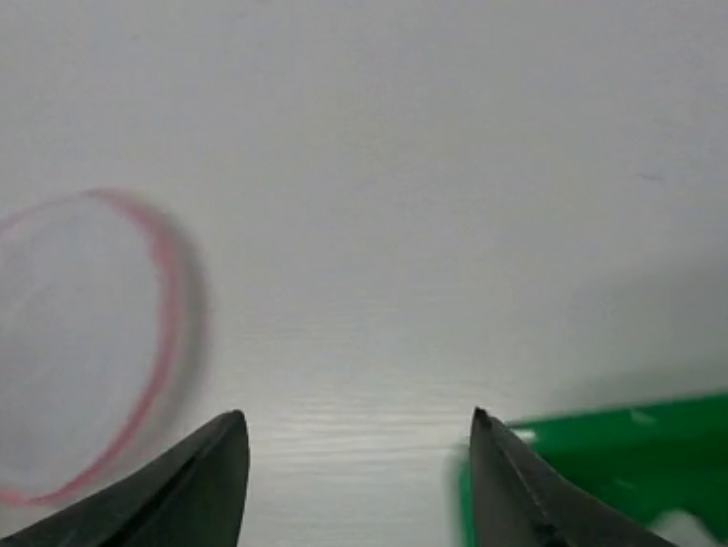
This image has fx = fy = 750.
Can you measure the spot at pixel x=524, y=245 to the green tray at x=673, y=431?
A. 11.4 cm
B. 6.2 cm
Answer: A.
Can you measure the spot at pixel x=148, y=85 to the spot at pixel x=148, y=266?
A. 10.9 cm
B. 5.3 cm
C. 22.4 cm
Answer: A.
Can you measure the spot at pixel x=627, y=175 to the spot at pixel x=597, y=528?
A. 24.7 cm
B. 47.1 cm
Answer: A.
